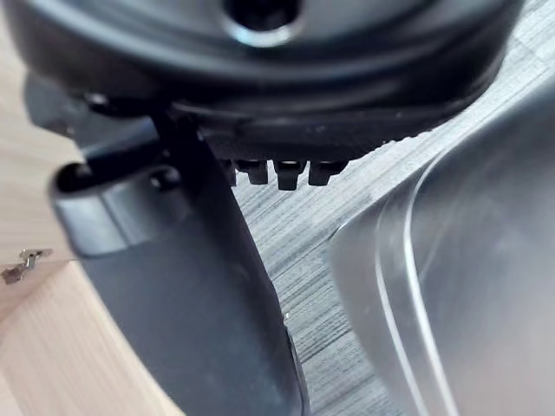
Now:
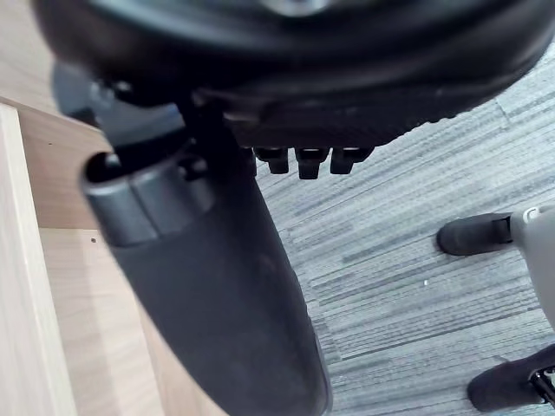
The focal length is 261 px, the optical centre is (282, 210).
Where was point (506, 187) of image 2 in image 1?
[324, 222]
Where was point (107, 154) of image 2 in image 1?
on the gripper
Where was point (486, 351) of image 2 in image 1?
[344, 363]
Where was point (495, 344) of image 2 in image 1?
[349, 355]
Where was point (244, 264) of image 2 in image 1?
on the gripper
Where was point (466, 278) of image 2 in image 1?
[315, 304]
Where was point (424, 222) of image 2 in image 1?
[274, 263]
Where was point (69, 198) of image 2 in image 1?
out of view
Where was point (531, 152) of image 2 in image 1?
[335, 190]
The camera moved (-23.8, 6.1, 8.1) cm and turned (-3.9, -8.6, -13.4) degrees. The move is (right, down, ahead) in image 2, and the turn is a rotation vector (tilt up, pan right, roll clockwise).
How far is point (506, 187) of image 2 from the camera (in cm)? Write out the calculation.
In image 1: (324, 222)
Lens distortion: small
With the camera's turn undone = (324, 222) rotated by (3.9, 8.6, 13.4) degrees = (363, 219)
Disparity in x = 363 − 506 = -143 px
Pixels from centre = 363 − 282 = 81 px
Depth = (focal length × move right − pixels from centre × move ahead) / disparity = (261 × (-23.8) − 81 × 8.1) / (-143) = (-6211.8 − 656.1) / (-143) = -6867.9 / (-143) = 48.0 cm
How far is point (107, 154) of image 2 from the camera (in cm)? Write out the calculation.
In image 1: it moves with the camera, so can't triangulate
Depth ≈ 5.1 cm
